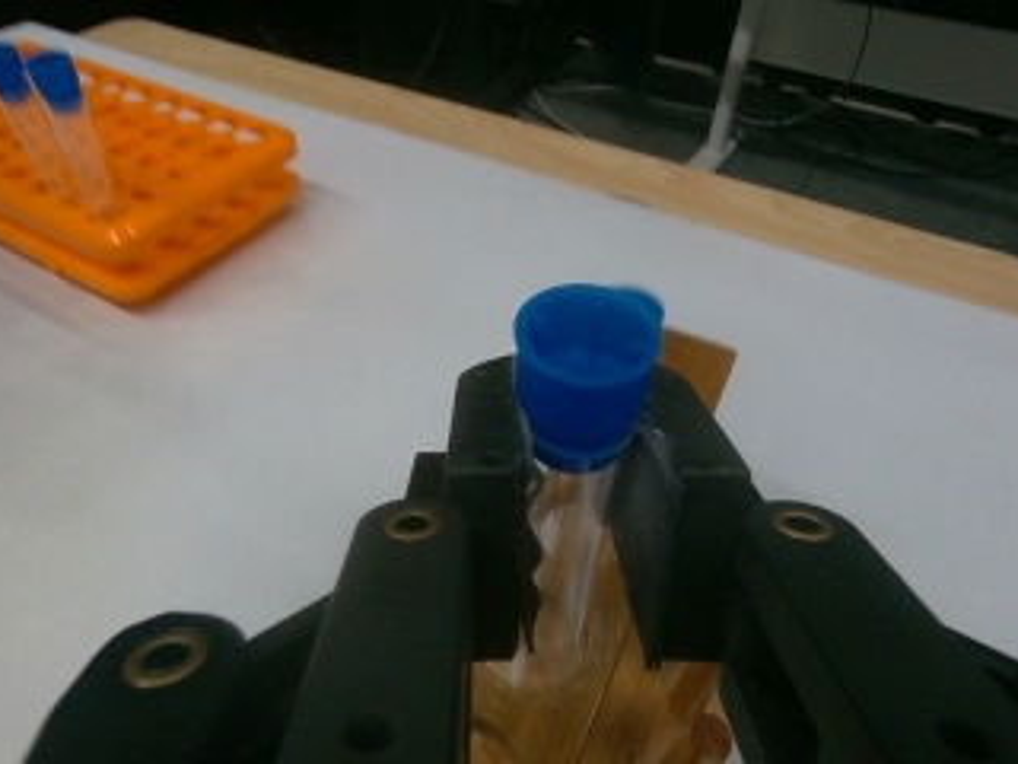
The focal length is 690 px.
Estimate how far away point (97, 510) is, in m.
0.257
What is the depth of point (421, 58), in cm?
156.3
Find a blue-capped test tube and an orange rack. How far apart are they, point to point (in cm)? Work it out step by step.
Blue-capped test tube: pixel (52, 71), depth ≈ 25.8 cm
Orange rack: pixel (198, 157), depth ≈ 34.8 cm
Offset across the image ≈ 1.7 cm
Depth offset = 34.8 − 25.8 = 9.0 cm
Total distance = √(offset across the image² + depth offset²) = √(1.7² + 9.0²) = 9.2 cm
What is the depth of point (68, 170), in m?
0.300
